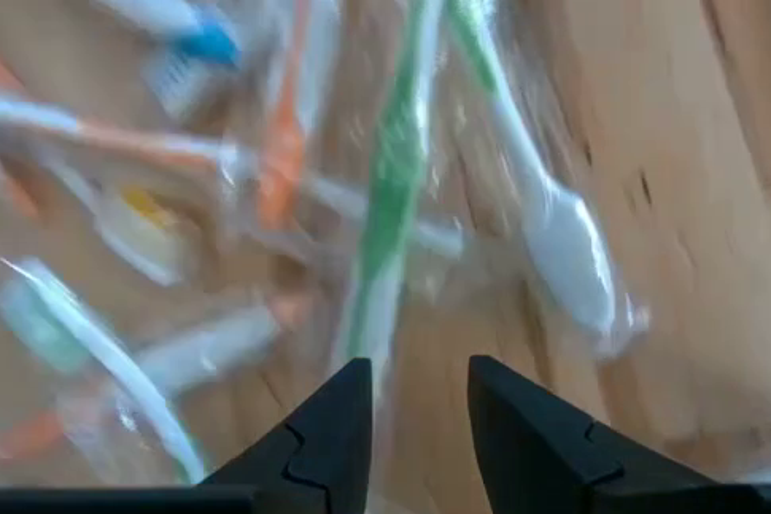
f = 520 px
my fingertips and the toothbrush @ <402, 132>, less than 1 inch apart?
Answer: Nope.
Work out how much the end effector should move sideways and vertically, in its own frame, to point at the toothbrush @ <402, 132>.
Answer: Left 5 mm / up 46 mm.
